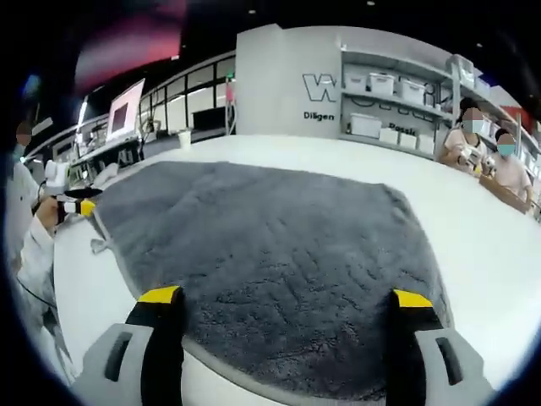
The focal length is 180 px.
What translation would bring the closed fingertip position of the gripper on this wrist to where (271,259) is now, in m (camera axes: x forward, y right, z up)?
(0.013, -0.018, 0.017)

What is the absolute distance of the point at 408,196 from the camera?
0.268 meters

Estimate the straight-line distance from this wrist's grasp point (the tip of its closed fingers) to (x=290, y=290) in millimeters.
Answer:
15

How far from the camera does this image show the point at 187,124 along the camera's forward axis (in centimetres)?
384.3

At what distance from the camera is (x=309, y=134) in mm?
2556

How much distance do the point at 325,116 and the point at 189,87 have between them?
357.6cm

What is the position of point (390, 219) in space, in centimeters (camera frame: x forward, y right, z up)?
(19.0, 13.6, -1.1)

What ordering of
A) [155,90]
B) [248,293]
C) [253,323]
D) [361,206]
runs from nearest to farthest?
[253,323] < [248,293] < [361,206] < [155,90]

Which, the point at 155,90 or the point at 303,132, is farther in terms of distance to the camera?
the point at 155,90

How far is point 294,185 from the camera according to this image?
28.1 cm

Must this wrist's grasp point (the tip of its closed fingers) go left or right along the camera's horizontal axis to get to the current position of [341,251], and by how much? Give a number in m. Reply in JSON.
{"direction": "right", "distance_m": 0.041}

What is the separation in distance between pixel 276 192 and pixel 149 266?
0.627 ft

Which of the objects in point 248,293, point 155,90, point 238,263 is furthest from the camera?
point 155,90

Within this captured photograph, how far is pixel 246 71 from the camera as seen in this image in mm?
2248

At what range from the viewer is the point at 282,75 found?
2.212 m

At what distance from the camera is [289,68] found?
2116mm

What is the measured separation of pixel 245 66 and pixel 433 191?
3143 millimetres

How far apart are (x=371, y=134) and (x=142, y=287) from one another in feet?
7.976

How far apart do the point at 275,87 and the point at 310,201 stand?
2.865 metres

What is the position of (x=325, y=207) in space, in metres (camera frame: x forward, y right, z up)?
(0.217, 0.056, 0.004)

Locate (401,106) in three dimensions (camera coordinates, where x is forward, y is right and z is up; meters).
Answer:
(1.807, 1.727, 1.488)

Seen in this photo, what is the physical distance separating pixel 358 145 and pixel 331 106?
1867mm

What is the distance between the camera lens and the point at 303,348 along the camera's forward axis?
76mm

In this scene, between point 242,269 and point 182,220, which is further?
point 182,220

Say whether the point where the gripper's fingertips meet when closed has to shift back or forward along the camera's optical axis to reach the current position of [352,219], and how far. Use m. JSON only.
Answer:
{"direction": "forward", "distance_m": 0.065}

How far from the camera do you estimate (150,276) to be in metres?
0.113

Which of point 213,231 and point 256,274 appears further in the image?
point 213,231
